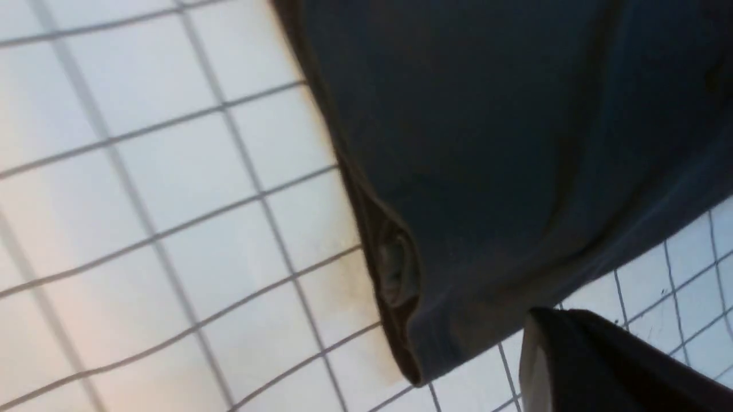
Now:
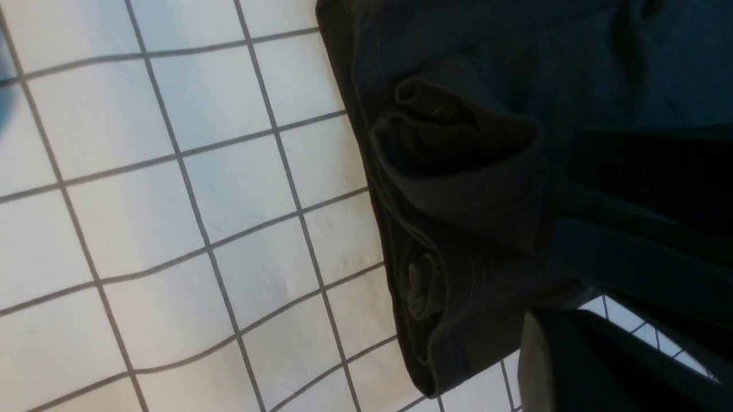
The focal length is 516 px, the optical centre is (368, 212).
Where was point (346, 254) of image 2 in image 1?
[317, 238]
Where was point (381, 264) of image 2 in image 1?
[358, 247]
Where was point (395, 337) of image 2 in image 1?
[378, 324]
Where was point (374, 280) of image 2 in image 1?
[351, 265]
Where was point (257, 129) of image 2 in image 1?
[203, 105]
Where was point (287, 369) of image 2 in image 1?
[258, 362]
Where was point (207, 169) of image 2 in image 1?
[147, 152]
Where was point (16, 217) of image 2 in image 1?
out of view
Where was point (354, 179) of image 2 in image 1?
[320, 157]
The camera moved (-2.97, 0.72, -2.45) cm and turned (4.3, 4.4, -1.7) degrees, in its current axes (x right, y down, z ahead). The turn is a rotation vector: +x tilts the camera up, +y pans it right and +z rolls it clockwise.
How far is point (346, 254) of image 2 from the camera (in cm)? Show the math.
Same point in image 1: (317, 238)
Lens distortion: small
With the camera's turn undone = (317, 238) rotated by (-4.3, -4.4, 1.7) degrees = (275, 275)
Parallax in x = 275 - 346 = -71 px
Pixels from centre = 275 - 368 = -93 px
Depth = (focal length * move right - pixels from centre * move ahead) / parallax = (516 * (-2.97) - (-93) * (-2.45)) / (-71) = (-1532.52 - 227.85) / (-71) = -1760.37 / (-71) = 24.8 cm
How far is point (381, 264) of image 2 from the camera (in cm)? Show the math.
Same point in image 1: (358, 247)
Lens distortion: small
With the camera's turn undone = (358, 247) rotated by (-4.3, -4.4, 1.7) degrees = (316, 286)
Parallax in x = 316 - 381 = -65 px
Pixels from centre = 316 - 368 = -52 px
Depth = (focal length * move right - pixels from centre * move ahead) / parallax = (516 * (-2.97) - (-52) * (-2.45)) / (-65) = (-1532.52 - 127.4) / (-65) = -1659.92 / (-65) = 25.5 cm
